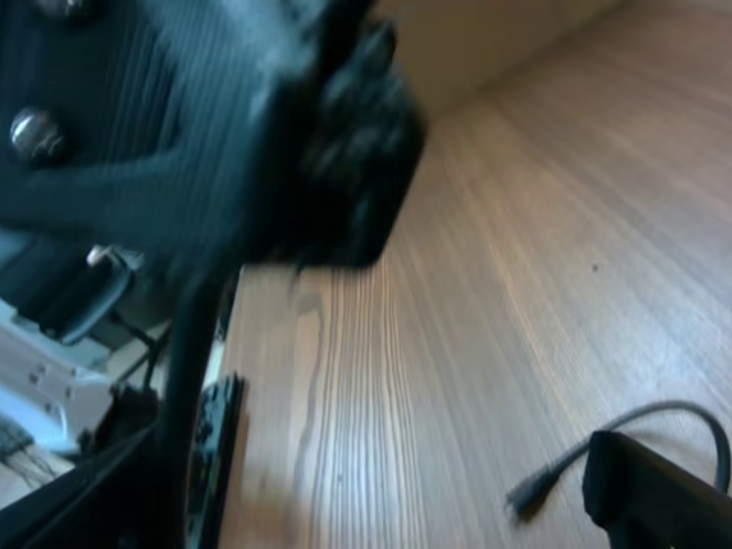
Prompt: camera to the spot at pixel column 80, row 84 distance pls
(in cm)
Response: 7.9 cm

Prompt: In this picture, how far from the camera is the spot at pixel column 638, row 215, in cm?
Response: 45.3 cm

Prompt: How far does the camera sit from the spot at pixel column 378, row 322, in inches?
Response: 22.6 in

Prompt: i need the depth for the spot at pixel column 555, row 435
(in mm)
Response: 363 mm

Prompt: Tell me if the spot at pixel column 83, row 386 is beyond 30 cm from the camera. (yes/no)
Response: yes

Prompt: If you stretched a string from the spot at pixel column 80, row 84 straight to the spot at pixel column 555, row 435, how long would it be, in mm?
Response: 371 mm

